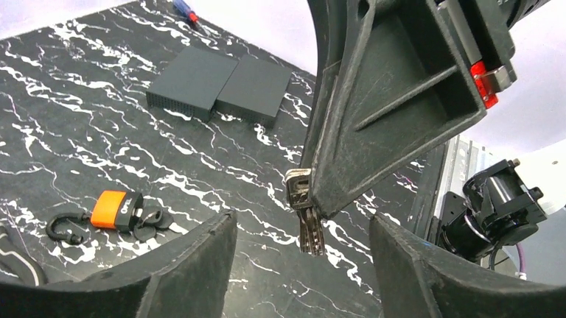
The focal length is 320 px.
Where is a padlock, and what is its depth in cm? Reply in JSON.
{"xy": [113, 215], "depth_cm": 34.6}
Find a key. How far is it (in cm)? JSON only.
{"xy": [298, 176], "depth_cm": 13.9}
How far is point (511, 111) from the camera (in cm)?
60.4
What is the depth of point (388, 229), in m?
0.12
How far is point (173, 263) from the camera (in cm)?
8.4
